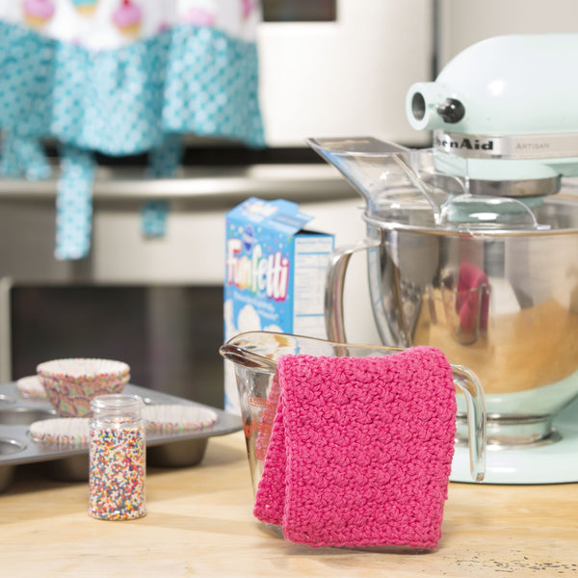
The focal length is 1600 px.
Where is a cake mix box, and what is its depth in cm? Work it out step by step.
Position in the image: (272, 275)
Edges: (239, 411), (281, 199)
Size in pixels = √((281 - 239)² + (411 - 199)²) = 216 px
True size ≈ 18.4 cm
Distance = focal length · true size / size in pixels = 1600 · 18.4 / 216 = 136.3 cm
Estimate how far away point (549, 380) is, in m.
1.289
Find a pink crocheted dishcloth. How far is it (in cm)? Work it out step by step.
Position in the image: (361, 449)
Edges: (294, 541), (433, 349)
Size in pixels = √((433 - 294)² + (541 - 349)²) = 237 px
True size ≈ 16.5 cm
Distance = focal length · true size / size in pixels = 1600 · 16.5 / 237 = 111.4 cm
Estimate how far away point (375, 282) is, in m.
1.332
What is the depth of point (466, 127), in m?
1.292
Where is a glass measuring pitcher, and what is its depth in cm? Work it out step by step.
Position in the image: (264, 370)
Edges: (235, 374), (484, 414)
Size in pixels = √((484 - 235)² + (414 - 374)²) = 252 px
True size ≈ 18.4 cm
Distance = focal length · true size / size in pixels = 1600 · 18.4 / 252 = 116.8 cm
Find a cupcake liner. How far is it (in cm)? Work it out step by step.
Position in the image: (177, 418)
Edges: (144, 418), (216, 417)
Size in pixels = √((216 - 144)² + (418 - 417)²) = 72 px
True size ≈ 6.0 cm
Distance = focal length · true size / size in pixels = 1600 · 6.0 / 72 = 133.3 cm
